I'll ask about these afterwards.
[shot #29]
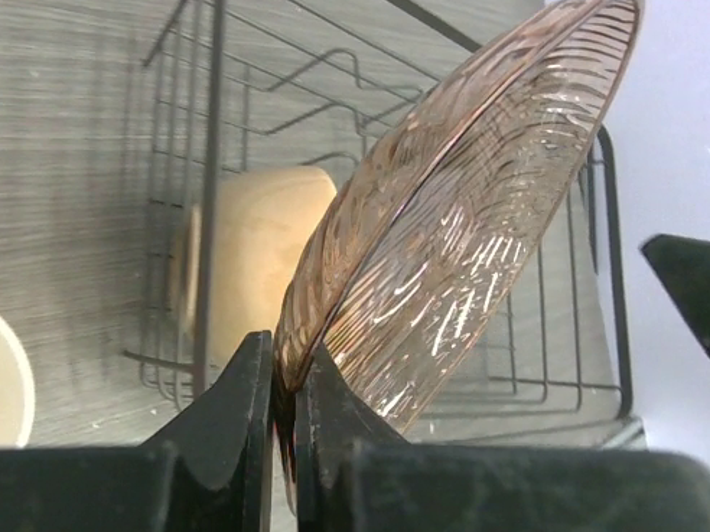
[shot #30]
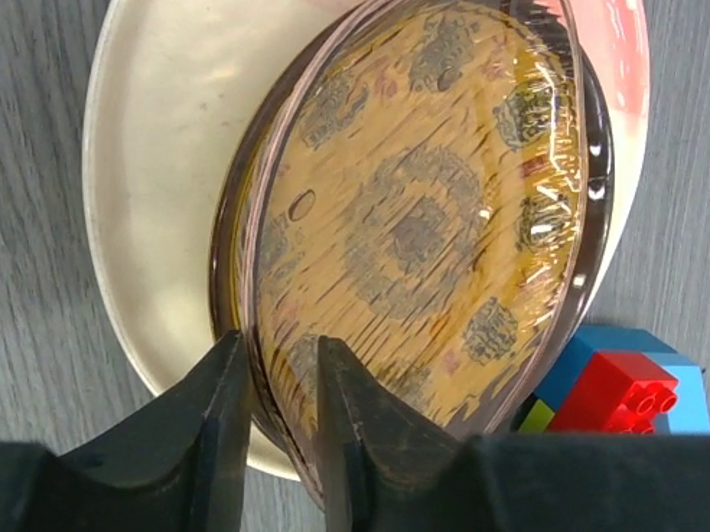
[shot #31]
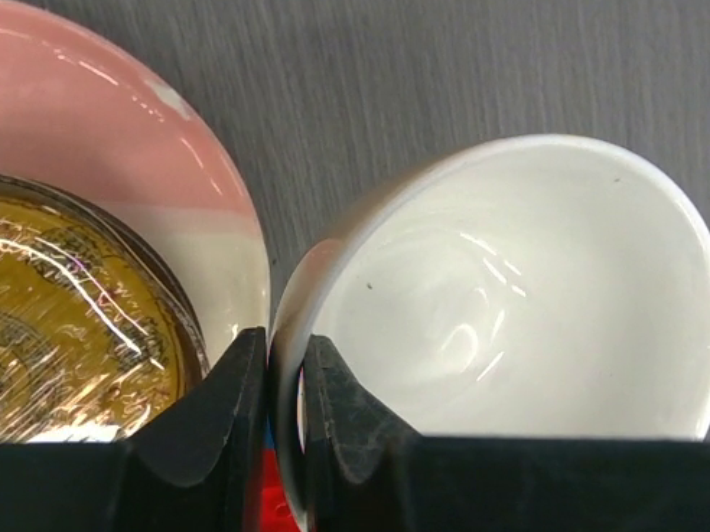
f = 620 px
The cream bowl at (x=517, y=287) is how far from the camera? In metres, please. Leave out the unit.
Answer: 0.183
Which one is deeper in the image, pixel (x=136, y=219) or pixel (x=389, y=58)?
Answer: pixel (x=389, y=58)
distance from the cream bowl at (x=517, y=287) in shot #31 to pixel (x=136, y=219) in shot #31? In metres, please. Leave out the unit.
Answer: 0.129
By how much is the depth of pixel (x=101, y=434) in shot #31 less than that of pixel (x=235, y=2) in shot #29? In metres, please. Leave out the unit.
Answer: 0.213
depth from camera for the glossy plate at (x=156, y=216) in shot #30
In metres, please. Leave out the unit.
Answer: 0.149
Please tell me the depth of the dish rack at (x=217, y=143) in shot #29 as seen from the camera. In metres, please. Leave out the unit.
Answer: 0.259
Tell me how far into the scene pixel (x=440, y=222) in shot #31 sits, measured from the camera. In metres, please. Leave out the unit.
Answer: 0.169
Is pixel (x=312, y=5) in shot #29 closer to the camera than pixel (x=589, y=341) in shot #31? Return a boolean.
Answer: False
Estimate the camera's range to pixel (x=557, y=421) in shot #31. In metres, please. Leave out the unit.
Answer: 0.185
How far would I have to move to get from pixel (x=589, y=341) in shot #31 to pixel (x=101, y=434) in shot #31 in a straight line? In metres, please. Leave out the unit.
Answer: 0.164
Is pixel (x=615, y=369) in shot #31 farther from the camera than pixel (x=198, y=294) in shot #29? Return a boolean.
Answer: False
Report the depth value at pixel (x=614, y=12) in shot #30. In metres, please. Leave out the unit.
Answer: 0.226
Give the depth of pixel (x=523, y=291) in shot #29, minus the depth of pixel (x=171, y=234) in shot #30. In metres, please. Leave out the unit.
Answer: 0.497
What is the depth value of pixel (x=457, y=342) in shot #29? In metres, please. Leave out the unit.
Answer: 0.218
